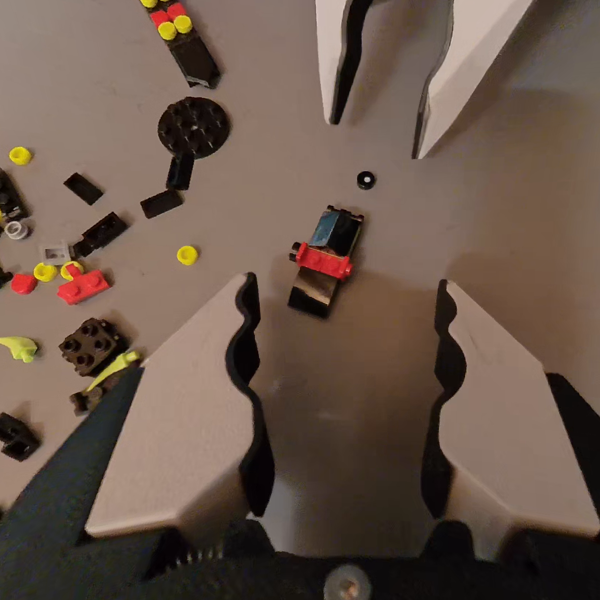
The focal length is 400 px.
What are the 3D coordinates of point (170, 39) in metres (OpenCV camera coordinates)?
(-0.059, -0.124, 0.209)

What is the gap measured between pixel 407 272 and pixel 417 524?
9.5cm

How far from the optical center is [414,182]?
0.573ft

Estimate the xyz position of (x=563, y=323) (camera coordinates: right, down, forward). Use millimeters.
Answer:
(106, 9, 145)

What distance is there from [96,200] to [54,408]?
89mm

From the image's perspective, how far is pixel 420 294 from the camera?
158 millimetres

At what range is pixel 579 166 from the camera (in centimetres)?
16.5

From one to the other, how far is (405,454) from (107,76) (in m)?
0.224

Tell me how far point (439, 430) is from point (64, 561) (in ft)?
0.204

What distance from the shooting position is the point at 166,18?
0.692 feet

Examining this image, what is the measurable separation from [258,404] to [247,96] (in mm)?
168

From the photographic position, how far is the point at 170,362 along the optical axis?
9.8 centimetres

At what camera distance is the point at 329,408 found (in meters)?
0.149

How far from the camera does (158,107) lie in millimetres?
206

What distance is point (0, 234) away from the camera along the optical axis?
0.638ft

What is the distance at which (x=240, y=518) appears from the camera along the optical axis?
0.071 m

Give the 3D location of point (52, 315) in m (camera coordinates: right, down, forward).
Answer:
(-0.097, 0.007, 0.179)

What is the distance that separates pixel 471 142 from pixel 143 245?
152mm
